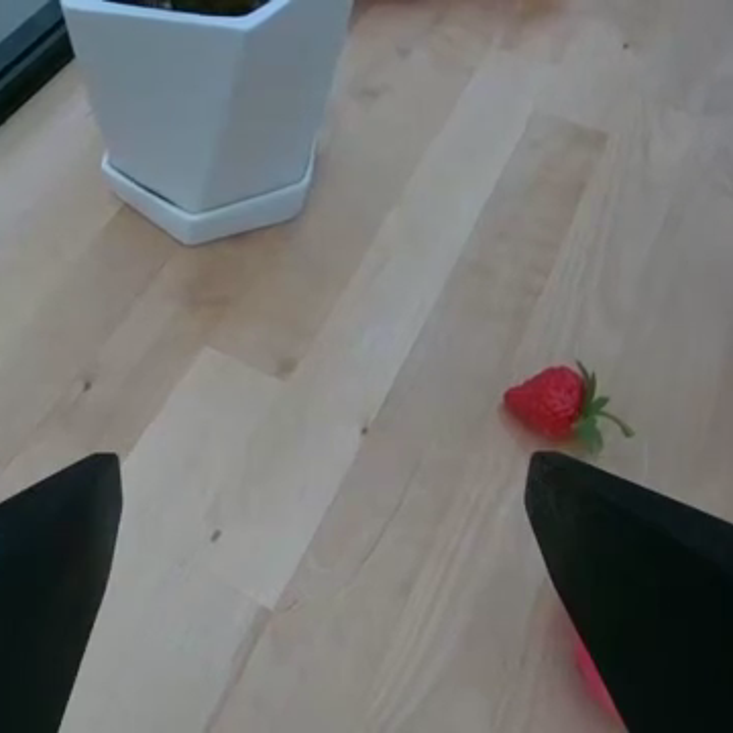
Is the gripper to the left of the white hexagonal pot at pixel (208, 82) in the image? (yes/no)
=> No.
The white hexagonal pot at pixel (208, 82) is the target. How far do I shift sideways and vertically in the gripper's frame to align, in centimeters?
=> left by 3.7 and up by 7.6
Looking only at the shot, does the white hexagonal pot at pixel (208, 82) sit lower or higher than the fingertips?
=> Higher.
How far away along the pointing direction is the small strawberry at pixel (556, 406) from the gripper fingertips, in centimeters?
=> 17.7
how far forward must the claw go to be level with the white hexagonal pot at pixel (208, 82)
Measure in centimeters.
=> 20.6
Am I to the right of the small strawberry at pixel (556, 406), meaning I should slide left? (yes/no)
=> No.
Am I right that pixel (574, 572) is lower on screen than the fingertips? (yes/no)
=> Yes.
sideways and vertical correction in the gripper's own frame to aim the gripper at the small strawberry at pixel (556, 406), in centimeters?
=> right by 11.8 and down by 6.0
